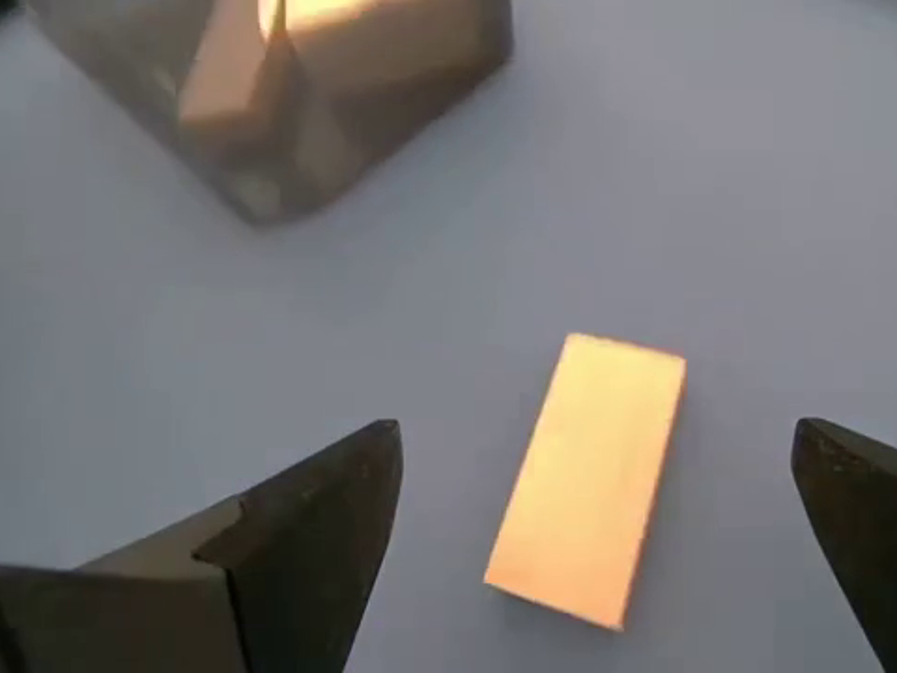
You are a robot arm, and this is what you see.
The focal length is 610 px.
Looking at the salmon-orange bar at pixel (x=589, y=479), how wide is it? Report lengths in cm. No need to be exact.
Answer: 3 cm
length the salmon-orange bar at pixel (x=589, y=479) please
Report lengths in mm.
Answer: 61 mm
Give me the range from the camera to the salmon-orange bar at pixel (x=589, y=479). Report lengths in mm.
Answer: 130 mm
